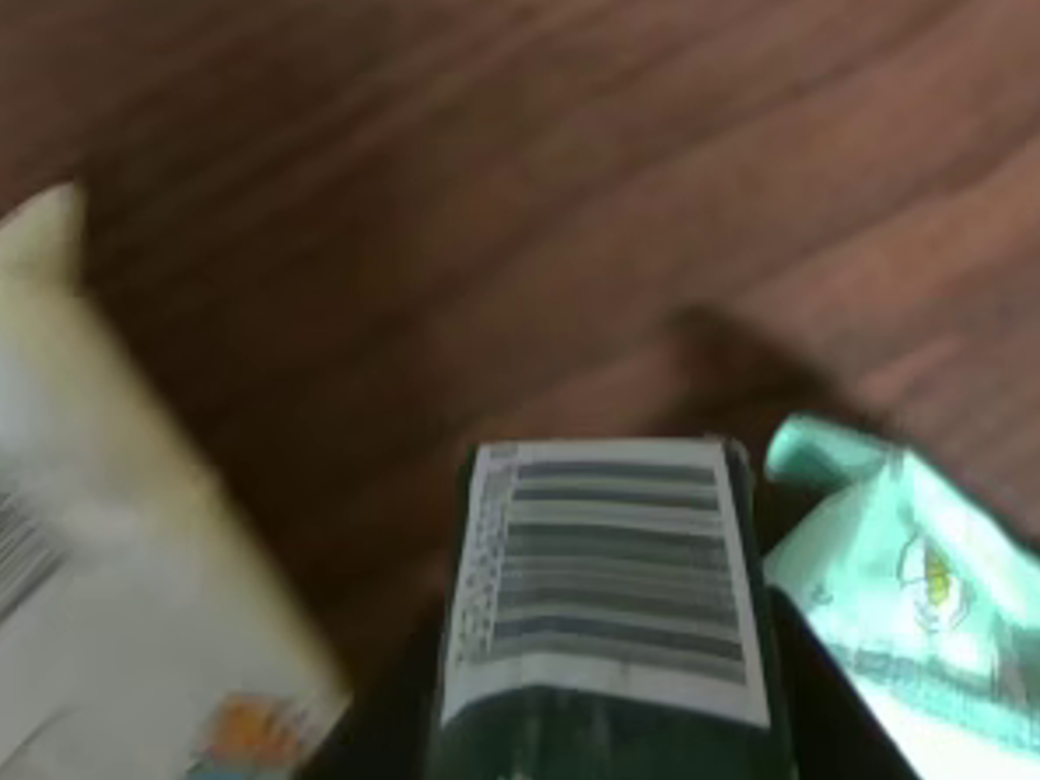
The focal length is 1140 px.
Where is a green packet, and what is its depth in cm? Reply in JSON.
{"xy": [614, 757], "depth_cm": 6.3}
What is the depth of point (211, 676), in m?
0.127
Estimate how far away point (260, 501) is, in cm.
16.9
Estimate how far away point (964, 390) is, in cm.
17.9
